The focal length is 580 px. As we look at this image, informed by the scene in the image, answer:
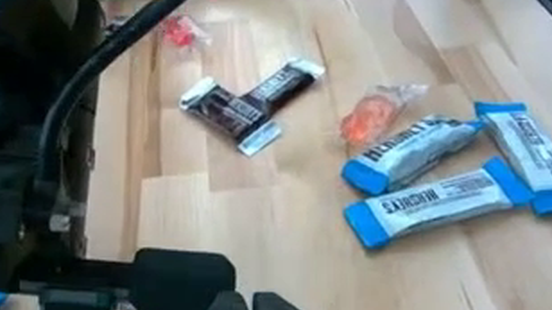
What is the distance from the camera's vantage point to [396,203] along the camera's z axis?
32.9 centimetres

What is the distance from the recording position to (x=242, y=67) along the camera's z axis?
0.460m

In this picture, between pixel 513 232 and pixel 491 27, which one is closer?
pixel 513 232

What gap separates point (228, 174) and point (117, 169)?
0.245 feet

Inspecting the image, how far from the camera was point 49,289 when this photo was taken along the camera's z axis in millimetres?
200

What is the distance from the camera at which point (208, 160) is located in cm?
37.9

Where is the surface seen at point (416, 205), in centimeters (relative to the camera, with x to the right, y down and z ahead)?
(7.5, 2.8, 32.6)

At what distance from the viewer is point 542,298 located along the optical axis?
0.289 meters

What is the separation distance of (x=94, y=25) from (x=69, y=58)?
3.0 cm

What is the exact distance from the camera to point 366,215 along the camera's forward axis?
326mm

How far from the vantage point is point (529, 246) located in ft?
1.029

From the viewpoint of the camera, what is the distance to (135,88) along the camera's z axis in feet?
1.466

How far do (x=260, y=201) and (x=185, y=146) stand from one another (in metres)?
0.076

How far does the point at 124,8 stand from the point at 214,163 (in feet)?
0.819

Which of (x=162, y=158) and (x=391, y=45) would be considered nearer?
(x=162, y=158)

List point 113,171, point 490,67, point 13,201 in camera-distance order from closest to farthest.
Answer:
point 13,201 → point 113,171 → point 490,67

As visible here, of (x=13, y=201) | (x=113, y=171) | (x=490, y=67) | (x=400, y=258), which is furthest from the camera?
(x=490, y=67)

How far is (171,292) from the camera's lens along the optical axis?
0.652ft

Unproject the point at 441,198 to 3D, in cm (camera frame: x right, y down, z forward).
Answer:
(8.9, 2.4, 33.0)

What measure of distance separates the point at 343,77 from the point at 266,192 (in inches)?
5.11

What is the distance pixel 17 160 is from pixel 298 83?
0.268m

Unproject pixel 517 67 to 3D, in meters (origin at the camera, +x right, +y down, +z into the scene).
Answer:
(0.166, -0.060, 0.440)
